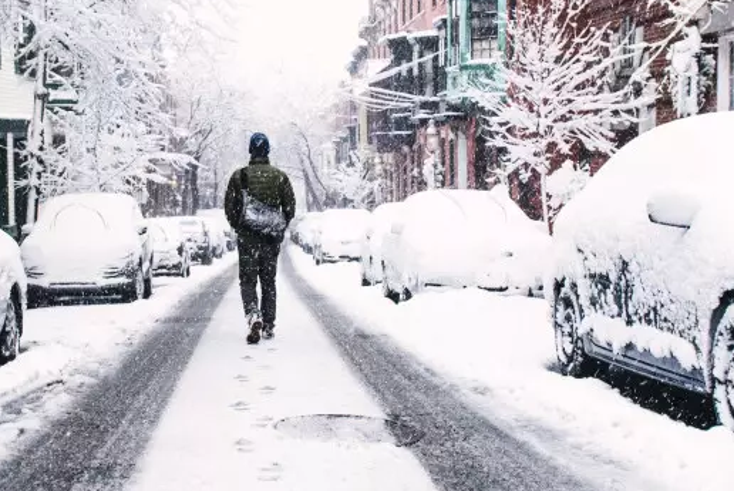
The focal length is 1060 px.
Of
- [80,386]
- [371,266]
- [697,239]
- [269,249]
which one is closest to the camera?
[697,239]

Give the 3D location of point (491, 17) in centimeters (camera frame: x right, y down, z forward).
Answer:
(388, -721, 3360)

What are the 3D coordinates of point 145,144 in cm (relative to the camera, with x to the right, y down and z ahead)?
(-736, -336, 3449)

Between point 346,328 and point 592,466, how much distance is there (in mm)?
6676

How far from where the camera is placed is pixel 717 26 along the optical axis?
15831mm

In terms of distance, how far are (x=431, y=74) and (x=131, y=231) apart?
24958mm

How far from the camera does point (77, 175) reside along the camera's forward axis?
97.3 ft

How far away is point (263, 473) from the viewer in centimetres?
506

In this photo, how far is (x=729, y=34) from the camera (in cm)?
1579

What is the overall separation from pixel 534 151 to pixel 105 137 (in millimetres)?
13510

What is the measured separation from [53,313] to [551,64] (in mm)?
12155

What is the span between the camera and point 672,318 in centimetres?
626

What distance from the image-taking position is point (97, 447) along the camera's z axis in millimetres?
5629

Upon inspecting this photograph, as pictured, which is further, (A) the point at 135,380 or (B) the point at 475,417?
(A) the point at 135,380

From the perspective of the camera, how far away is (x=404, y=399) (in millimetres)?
7188

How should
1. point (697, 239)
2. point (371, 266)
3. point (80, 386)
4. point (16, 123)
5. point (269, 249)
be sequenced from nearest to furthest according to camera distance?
point (697, 239), point (80, 386), point (269, 249), point (371, 266), point (16, 123)

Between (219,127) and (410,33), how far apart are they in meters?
23.4

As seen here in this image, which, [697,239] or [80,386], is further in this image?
[80,386]

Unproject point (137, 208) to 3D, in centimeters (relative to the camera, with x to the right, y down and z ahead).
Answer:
(-367, -59, 1659)

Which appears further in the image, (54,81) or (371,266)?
(54,81)

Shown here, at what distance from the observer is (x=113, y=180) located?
30552mm

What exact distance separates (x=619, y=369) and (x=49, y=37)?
1165cm

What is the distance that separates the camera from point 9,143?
29881 millimetres
